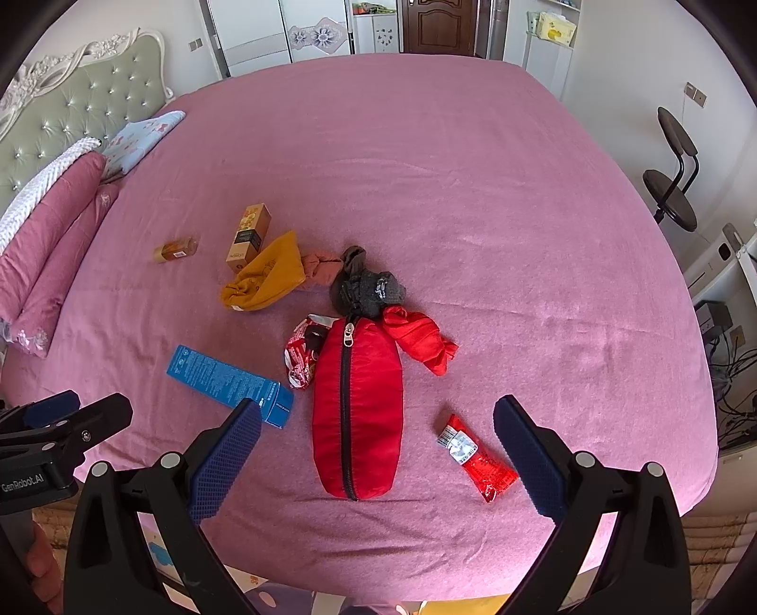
Q1. Suppose a light puff of air blows the red wrapper slightly toward the camera's left. Do the red wrapper and the red zip pouch end up further apart or closer together?
A1. closer together

Q2. In a left-right flipped copy of this picture, which side would the red zip pouch be on relative to the red wrapper, right or left?
A2. right

